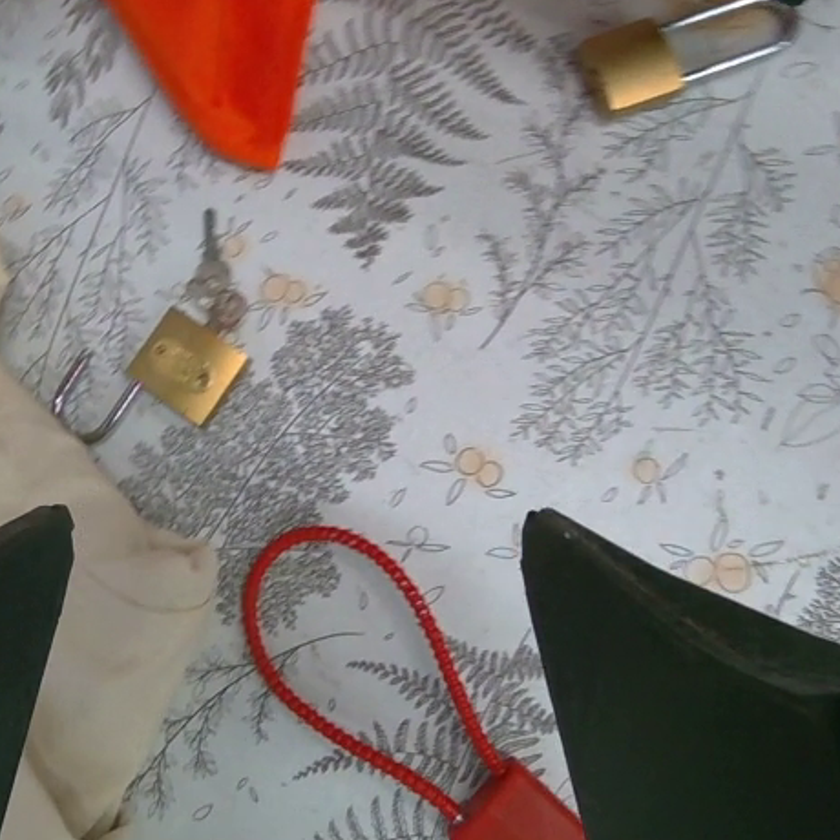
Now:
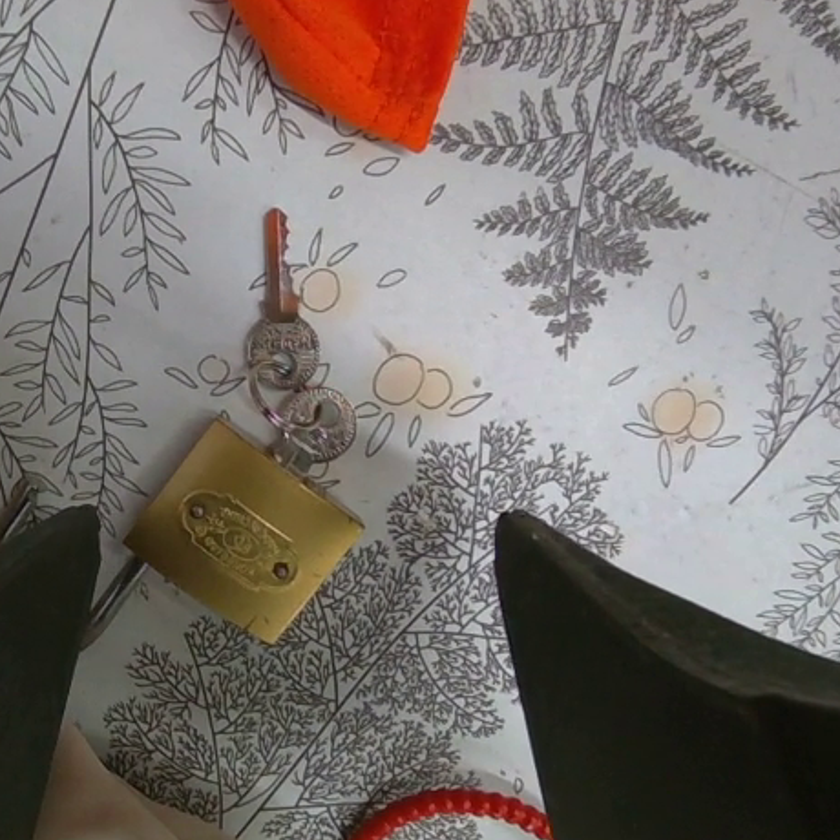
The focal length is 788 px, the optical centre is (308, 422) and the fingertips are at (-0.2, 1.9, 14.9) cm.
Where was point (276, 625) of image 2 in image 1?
[203, 410]
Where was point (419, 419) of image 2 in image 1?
[286, 308]
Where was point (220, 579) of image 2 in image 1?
[170, 386]
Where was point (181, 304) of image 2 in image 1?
[164, 259]
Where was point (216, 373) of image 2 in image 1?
[180, 291]
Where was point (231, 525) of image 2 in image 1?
[177, 355]
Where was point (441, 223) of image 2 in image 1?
[294, 207]
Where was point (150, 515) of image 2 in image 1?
[139, 356]
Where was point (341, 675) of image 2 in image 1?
[248, 461]
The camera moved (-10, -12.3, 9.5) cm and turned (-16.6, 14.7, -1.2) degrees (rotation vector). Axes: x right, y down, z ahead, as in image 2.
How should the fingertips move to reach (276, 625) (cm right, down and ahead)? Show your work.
Match in image 1: (203, 410)
Lens distortion: small
Corrected for the turn = (203, 410) rotated by (16.6, -14.7, 1.2) degrees = (-25, 158)
Shift in y = 158 − 625 = -467 px
Pixels from centre = 158 − 422 = -264 px
Depth = (focal length × move down − pixels from centre × move ahead) / shift = (788 × (-12.3) − (-264) × 9.5) / (-467) = (-9692.4 − (-2508)) / (-467) = -7184.4 / (-467) = 15.4 cm
Right of the camera = (x − centre x) × depth / focal length = (276 − 308) × 15.4 / 788 = -0.6 cm
Down from the camera = (y − centre y) × depth / focal length = (625 − 422) × 15.4 / 788 = 4.0 cm
Offset = (right, down, depth) − fingertips = (-0.6, 4.0, 15.4) − (-0.2, 1.9, 14.9) = (-0.4, 2.1, 0.5) cm
If I closed now, would that point be between the fingertips? maybe
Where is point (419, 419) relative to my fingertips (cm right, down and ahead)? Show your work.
Match in image 1: (286, 308)
Lens distortion: small
Corrected for the turn = (286, 308) rotated by (16.6, -14.7, 1.2) degrees = (69, 42)
Shift in y = 42 − 419 = -377 px
Pixels from centre = 42 − 422 = -380 px
Depth = (focal length × move down − pixels from centre × move ahead) / shift = (788 × (-12.3) − (-380) × 9.5) / (-377) = (-9692.4 − (-3610)) / (-377) = -6082.4 / (-377) = 16.1 cm
Right of the camera = (x − centre x) × depth / focal length = (419 − 308) × 16.1 / 788 = 2.3 cm
Down from the camera = (y − centre y) × depth / focal length = (419 − 422) × 16.1 / 788 = -0.1 cm
Offset = (right, down, depth) − fingertips = (2.3, -0.1, 16.1) − (-0.2, 1.9, 14.9) = (2.5, -2.0, 1.2) cm
If I closed now, would that point be between the fingertips? no
